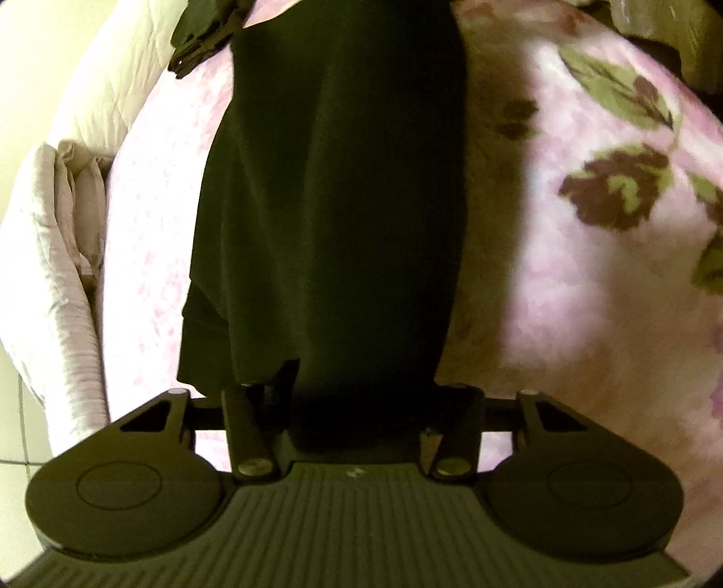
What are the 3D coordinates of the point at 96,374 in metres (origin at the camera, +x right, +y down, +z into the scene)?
(-0.525, 0.156, 0.476)

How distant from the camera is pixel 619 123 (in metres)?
0.113

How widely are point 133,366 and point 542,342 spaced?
518mm

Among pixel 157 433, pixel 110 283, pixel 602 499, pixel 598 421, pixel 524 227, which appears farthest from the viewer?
pixel 110 283

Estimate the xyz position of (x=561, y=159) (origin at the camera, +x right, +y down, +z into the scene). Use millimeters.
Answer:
(93, -64, 130)

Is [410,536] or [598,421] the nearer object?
[410,536]

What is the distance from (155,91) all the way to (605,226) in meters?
0.981

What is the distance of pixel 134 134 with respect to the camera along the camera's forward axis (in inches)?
25.81

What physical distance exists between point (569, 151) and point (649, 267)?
6.7 centimetres

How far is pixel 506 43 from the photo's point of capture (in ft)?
0.494

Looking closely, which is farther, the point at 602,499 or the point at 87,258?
the point at 87,258

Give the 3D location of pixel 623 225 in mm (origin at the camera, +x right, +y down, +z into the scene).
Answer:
(112, -30, 111)

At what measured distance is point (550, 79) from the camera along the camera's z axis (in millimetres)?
135

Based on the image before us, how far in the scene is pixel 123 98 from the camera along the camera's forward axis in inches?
24.41

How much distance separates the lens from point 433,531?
43 millimetres

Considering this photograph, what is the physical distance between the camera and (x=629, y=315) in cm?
10.5

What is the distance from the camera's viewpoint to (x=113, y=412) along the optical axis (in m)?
0.451

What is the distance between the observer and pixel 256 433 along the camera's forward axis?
0.231ft

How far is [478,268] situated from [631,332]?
0.077m

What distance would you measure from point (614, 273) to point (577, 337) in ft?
0.105

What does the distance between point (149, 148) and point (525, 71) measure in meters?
0.693

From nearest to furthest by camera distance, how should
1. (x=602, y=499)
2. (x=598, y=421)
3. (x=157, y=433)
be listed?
(x=602, y=499) → (x=157, y=433) → (x=598, y=421)

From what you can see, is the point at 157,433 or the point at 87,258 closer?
the point at 157,433
